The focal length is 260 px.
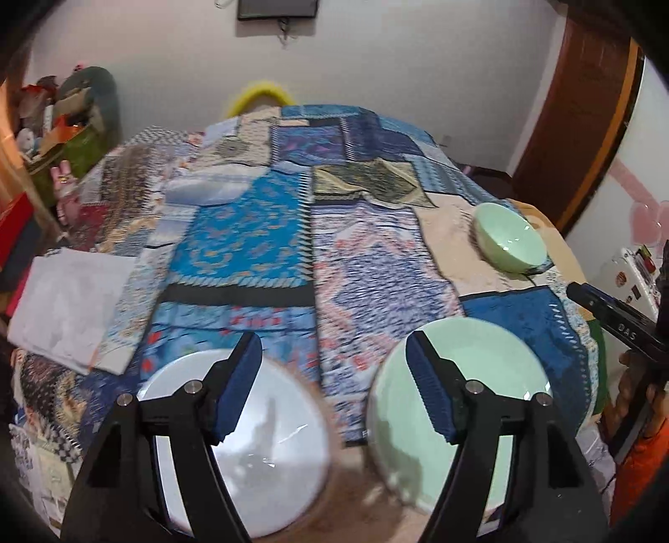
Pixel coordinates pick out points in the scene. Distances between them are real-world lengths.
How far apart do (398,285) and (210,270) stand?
219 mm

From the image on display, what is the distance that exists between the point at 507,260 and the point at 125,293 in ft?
1.888

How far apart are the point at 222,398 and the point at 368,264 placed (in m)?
0.246

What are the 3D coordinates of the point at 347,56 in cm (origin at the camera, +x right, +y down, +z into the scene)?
(6.7, -114.9, 102.6)

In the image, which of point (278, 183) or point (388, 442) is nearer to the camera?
point (388, 442)

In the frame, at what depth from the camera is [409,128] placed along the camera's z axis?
702 millimetres

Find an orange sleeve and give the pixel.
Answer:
(640,472)

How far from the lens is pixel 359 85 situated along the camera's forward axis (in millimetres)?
1179

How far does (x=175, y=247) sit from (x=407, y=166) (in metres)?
0.493

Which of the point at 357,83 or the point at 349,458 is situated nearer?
the point at 349,458

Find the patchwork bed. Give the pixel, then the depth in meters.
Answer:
(268, 234), 0.337 meters

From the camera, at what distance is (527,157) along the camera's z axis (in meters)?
1.560

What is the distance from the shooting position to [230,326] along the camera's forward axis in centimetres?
24.2

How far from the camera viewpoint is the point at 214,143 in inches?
23.50

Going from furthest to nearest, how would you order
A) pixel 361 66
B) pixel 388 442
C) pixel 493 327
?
pixel 361 66
pixel 493 327
pixel 388 442

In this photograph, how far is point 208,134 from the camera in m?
0.648

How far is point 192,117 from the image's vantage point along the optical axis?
1084mm

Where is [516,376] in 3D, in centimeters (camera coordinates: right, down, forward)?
(18.3, 10.8, 19.6)

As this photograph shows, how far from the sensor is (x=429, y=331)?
22.1 centimetres
